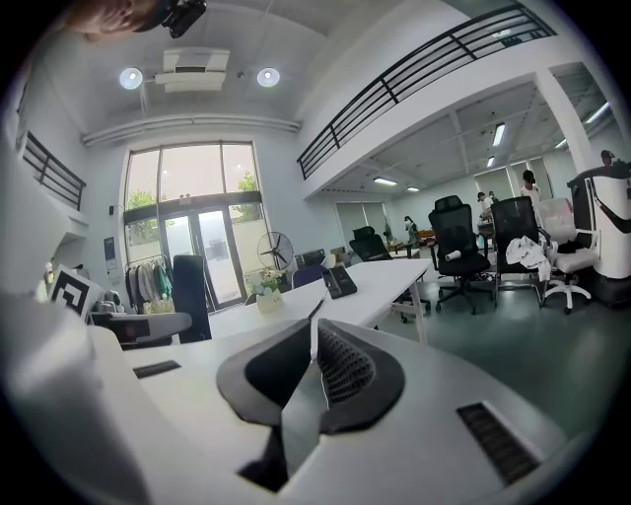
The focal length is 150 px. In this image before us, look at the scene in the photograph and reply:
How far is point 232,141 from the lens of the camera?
3.571 metres

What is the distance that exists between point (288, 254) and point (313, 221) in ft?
5.493

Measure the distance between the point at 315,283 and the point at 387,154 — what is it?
3418mm

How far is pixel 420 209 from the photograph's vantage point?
4919mm

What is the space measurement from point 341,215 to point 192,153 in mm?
4975

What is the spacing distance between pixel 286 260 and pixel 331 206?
2712 millimetres

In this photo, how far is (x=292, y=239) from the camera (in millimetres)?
3979

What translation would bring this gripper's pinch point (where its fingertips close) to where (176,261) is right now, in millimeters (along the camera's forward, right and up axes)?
(64, -193, 33)

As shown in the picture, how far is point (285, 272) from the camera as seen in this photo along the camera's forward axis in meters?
3.245

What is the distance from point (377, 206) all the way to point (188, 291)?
697.0 cm

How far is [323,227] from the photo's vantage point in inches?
180.97

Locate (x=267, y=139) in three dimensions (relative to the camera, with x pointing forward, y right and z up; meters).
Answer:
(3.900, -1.457, 3.365)

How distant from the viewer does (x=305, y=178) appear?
432.1 centimetres

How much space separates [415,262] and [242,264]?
11.905 ft

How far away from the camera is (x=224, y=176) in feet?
11.126

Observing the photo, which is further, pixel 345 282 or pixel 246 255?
pixel 246 255

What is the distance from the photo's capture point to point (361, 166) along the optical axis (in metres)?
3.282

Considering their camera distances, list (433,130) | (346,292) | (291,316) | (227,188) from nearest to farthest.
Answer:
(291,316)
(346,292)
(433,130)
(227,188)

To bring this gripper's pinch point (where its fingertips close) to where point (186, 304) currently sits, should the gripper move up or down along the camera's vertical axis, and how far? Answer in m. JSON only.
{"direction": "down", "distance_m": 0.023}

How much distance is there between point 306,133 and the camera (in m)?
3.918

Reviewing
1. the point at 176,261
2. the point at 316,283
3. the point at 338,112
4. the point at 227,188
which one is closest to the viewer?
the point at 176,261

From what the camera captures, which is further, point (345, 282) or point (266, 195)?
point (266, 195)

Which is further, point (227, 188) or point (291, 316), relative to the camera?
point (227, 188)

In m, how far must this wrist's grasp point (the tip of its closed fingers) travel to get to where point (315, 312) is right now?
0.455

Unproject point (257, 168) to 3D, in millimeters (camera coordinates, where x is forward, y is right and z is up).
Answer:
(3685, -1574, 2217)

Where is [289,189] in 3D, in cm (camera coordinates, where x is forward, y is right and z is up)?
(409.1, -73.3, 168.4)

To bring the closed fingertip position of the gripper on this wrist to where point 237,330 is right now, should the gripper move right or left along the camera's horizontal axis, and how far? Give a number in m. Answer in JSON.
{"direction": "left", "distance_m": 0.289}
